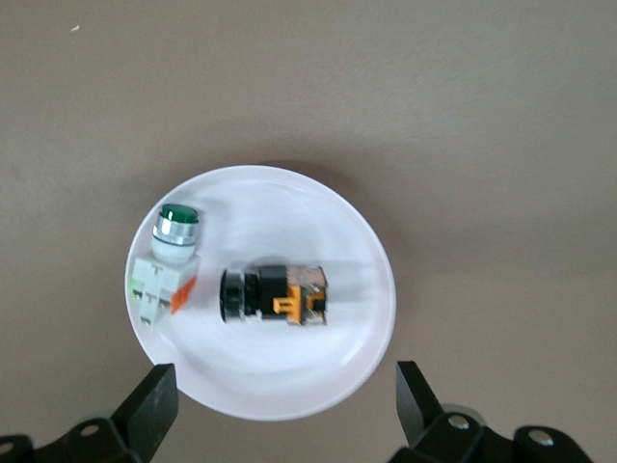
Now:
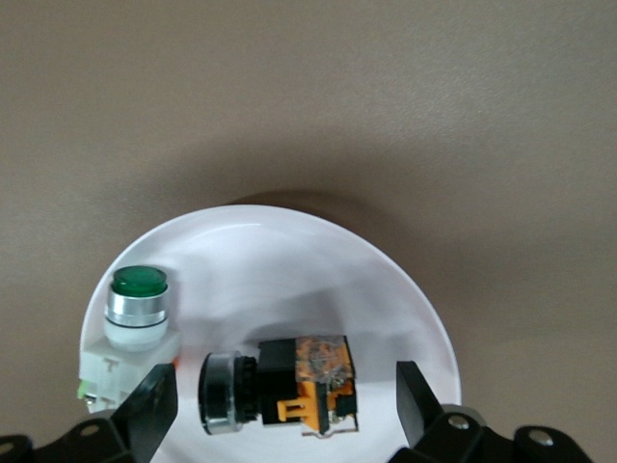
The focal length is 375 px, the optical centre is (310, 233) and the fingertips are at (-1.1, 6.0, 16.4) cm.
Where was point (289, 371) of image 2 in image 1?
[283, 278]
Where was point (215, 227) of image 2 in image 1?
[237, 181]
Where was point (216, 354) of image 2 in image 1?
[231, 270]
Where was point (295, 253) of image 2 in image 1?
[292, 205]
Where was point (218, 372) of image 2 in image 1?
[233, 281]
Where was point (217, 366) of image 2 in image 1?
[232, 276]
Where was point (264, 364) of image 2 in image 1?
[266, 274]
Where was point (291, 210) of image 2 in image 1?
[294, 173]
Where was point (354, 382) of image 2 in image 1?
[325, 290]
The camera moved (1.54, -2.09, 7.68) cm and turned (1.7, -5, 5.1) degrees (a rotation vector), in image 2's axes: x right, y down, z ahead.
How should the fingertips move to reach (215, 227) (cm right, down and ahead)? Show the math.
In image 1: (237, 181)
Lens distortion: small
Without the rotation = (237, 181) rotated by (-1.7, 5, -5.1) degrees = (267, 198)
Disparity in x = 267 - 215 = 52 px
Pixels from centre = 267 - 310 = -43 px
Depth = (focal length * move right - pixels from centre * move ahead) / disparity = (375 * 1.54 - (-43) * 7.68) / 52 = (577.5 - (-330.24)) / 52 = 907.74 / 52 = 17.5 cm
Right of the camera = (x - centre x) * depth / focal length = (215 - 310) * 17.5 / 375 = -4.4 cm
Down from the camera = (y - centre y) * depth / focal length = (227 - 233) * 17.5 / 375 = -0.3 cm
From the fingertips = (right, down, depth) - fingertips = (-4.4, -0.3, 17.5) - (-1.1, 6.0, 16.4) = (-3.3, -6.3, 1.1) cm
If I closed now, would that point be between the fingertips? no
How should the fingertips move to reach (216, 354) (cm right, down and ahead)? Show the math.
In image 1: (231, 270)
Lens distortion: small
Without the rotation = (231, 270) rotated by (-1.7, 5, -5.1) degrees = (268, 286)
Disparity in y = 286 - 354 = -68 px
Pixels from centre = 286 - 233 = 53 px
Depth = (focal length * move down - pixels from centre * move ahead) / disparity = (375 * (-2.09) - 53 * 7.68) / (-68) = (-783.75 - 407.04) / (-68) = -1190.79 / (-68) = 17.5 cm
Right of the camera = (x - centre x) * depth / focal length = (216 - 310) * 17.5 / 375 = -4.4 cm
Down from the camera = (y - centre y) * depth / focal length = (354 - 233) * 17.5 / 375 = 5.6 cm
From the fingertips = (right, down, depth) - fingertips = (-4.4, 5.6, 17.5) - (-1.1, 6.0, 16.4) = (-3.3, -0.4, 1.1) cm
If I closed now, would that point be between the fingertips? maybe
